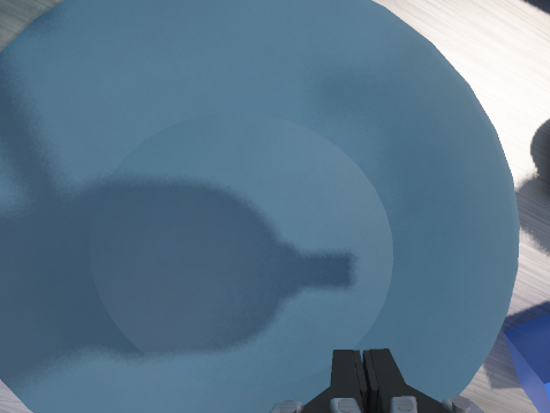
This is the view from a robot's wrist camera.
(1) Could you work out the distance between the point at (289, 385) and the plate at (220, 210) in cm?
Solution: around 10.1 cm
(2) Is the point at (389, 40) at a shallower depth than the plate at (220, 210)?
Solution: yes
(3) How far does the camera sit from the point at (258, 174) in cm?
Solution: around 19.4 cm
(4) Judge whether the point at (105, 142) lies more than 8 cm away from the camera.
Solution: yes
